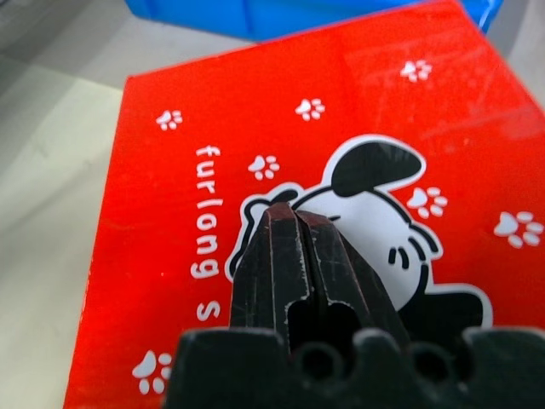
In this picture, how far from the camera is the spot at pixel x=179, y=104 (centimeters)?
Looks like 14.4 cm.

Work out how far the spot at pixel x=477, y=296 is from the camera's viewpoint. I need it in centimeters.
It's roughly 8.9 cm from the lens.

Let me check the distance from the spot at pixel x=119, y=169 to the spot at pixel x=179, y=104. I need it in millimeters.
About 37 mm, straight-line.

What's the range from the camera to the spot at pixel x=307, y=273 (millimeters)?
Approximately 66 mm.

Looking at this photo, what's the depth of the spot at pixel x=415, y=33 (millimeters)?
134 mm, roughly.

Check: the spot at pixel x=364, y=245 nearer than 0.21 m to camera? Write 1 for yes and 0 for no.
1

